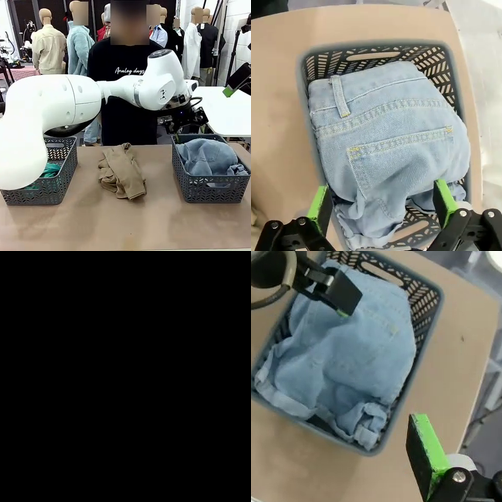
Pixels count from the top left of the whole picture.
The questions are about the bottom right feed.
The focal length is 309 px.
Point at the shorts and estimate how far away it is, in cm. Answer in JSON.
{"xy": [344, 350], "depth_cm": 42.2}
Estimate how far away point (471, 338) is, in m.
0.624
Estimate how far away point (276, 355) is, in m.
0.459
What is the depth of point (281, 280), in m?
0.274
